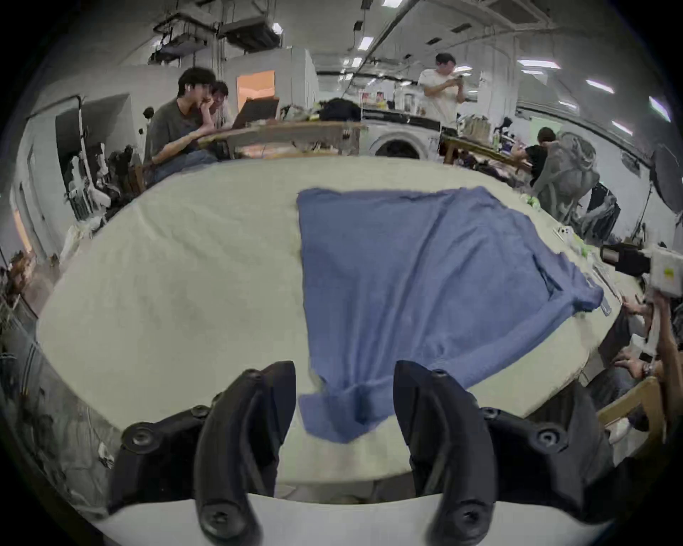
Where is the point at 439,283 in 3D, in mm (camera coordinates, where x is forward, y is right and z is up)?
(247, 129, -12)

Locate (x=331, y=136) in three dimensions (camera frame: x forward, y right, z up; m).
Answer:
(1.077, -0.062, 0.857)

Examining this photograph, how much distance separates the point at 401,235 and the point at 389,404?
0.840ft

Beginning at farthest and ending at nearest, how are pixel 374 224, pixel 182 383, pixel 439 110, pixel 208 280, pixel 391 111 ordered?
pixel 439 110 → pixel 391 111 → pixel 374 224 → pixel 208 280 → pixel 182 383

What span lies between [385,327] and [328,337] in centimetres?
5.9

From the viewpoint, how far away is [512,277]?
26.0cm

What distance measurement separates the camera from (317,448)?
0.118 metres

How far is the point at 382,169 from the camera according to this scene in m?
0.693

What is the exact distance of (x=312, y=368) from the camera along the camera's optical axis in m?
0.168

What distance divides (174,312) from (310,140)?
1282 mm

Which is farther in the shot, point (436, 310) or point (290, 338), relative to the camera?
point (436, 310)

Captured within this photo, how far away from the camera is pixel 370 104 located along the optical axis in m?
1.092

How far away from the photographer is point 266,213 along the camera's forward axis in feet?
1.203

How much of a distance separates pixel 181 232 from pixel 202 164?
917 millimetres

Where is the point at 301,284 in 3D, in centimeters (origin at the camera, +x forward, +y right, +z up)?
(23.9, -4.8, -1.3)

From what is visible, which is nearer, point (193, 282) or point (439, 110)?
point (193, 282)

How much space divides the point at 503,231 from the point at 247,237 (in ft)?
1.766

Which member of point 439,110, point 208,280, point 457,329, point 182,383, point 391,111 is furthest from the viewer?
point 439,110

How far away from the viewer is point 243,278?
0.787 feet

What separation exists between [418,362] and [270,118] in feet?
5.269

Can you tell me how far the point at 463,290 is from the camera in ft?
0.787

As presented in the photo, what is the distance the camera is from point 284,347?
180mm

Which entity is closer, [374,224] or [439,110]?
[374,224]
